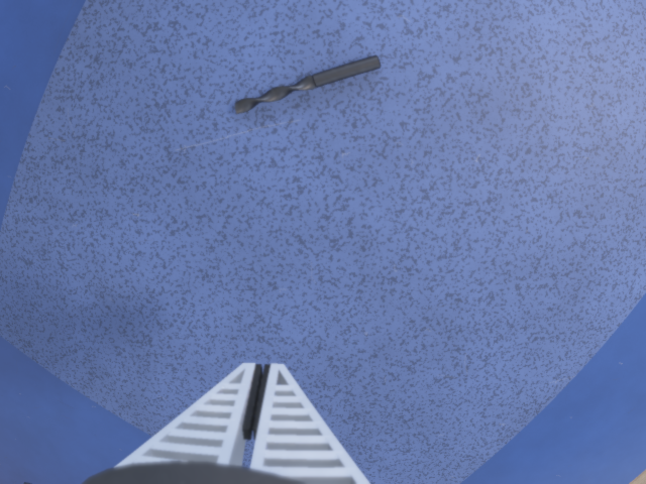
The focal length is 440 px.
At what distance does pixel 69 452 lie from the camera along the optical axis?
28.6 cm

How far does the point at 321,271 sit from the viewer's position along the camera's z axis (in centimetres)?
22.0

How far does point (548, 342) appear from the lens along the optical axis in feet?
0.757

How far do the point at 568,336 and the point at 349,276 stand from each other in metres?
0.138

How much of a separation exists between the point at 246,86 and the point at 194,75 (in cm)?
2.6

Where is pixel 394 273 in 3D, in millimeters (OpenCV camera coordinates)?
(36, 16, 219)

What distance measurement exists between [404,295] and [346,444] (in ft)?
0.364

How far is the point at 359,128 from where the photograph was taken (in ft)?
0.641

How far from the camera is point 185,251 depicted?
0.219m

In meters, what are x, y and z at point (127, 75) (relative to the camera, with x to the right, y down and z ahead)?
(-0.095, -0.081, 0.189)

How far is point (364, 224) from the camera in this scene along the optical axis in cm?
21.1

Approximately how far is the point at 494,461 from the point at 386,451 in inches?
3.21

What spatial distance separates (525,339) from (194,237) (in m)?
0.191

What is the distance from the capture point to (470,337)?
23.0cm

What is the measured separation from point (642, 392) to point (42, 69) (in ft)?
1.423

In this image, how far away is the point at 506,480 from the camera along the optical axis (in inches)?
10.82

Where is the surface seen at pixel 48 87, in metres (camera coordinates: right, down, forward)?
(-0.144, -0.082, 0.191)

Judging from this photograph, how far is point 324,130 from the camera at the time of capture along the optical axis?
19.6cm
